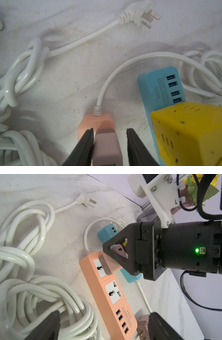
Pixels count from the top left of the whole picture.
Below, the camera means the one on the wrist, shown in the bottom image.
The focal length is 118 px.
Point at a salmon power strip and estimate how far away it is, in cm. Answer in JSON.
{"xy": [107, 292], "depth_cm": 21.8}
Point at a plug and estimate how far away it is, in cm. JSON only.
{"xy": [110, 261], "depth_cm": 22.2}
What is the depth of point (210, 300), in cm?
54.7
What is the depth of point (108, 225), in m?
0.315
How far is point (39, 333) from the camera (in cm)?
7.0
